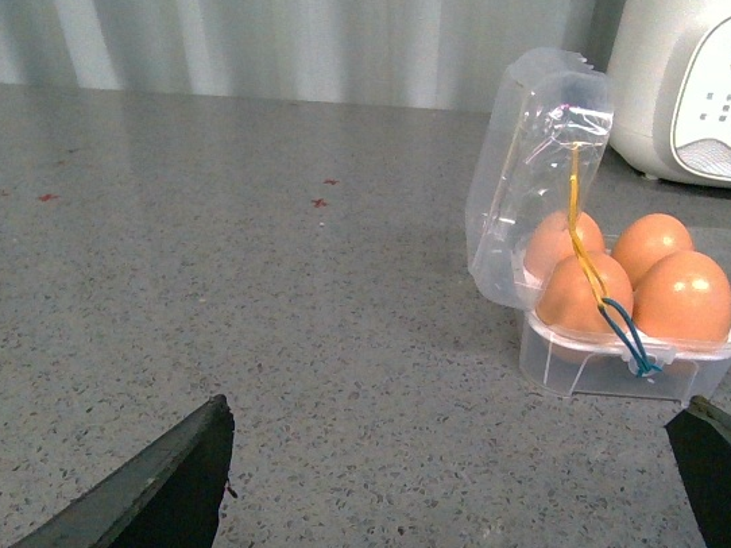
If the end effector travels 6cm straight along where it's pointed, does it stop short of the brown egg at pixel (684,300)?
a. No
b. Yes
b.
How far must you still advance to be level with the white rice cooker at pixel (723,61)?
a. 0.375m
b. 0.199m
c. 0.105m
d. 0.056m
a.
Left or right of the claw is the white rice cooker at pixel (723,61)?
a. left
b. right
b.
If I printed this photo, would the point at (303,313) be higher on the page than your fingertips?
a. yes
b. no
a.
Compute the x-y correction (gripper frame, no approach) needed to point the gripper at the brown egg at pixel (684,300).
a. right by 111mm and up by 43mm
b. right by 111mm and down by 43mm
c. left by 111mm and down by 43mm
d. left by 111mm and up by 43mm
b.
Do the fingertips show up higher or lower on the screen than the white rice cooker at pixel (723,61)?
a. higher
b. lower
b.
